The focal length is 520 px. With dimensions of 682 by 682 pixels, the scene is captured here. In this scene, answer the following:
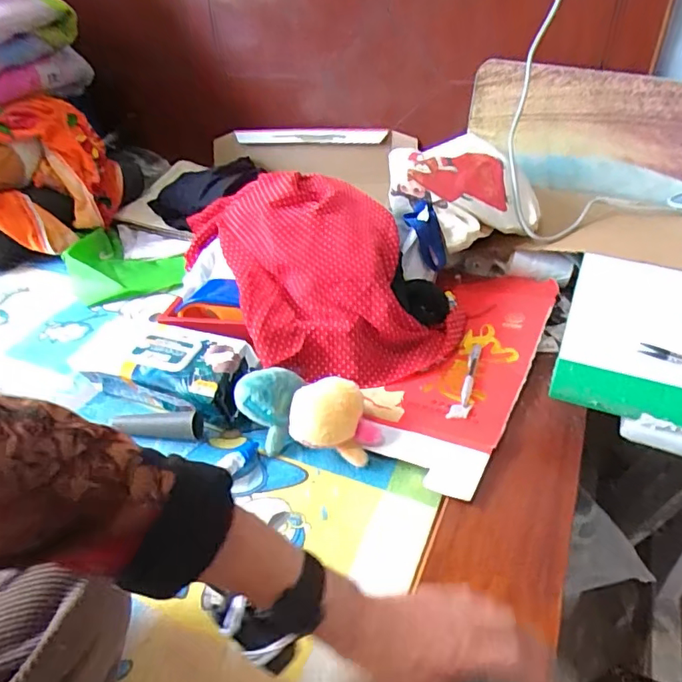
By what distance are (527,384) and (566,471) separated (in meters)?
0.124

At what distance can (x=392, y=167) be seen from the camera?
820 mm

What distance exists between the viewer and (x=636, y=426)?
570 millimetres

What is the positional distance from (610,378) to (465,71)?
0.872 meters

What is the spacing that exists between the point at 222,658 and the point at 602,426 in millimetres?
925

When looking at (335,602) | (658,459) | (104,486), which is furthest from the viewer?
(658,459)

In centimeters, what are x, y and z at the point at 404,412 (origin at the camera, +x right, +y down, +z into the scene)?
(8.1, 9.1, 66.0)

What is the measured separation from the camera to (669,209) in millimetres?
862

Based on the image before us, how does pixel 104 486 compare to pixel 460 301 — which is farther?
pixel 460 301

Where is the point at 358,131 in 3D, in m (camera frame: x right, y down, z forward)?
(0.038, -0.447, 1.107)

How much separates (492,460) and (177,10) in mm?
1360

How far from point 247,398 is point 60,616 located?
12.04 inches

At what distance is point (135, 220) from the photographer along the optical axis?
44.32 inches

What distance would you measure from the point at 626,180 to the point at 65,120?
1.129 metres

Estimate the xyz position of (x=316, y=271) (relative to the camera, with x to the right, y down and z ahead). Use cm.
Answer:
(-3.4, -9.6, 72.1)

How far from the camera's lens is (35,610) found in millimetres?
356

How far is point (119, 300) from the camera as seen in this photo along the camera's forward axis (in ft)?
2.922

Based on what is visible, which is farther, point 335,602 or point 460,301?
point 460,301

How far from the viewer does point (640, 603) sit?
100.8cm

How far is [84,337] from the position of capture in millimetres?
810

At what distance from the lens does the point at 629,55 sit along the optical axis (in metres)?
0.893

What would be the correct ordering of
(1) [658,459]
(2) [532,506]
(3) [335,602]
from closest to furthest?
1. (3) [335,602]
2. (2) [532,506]
3. (1) [658,459]
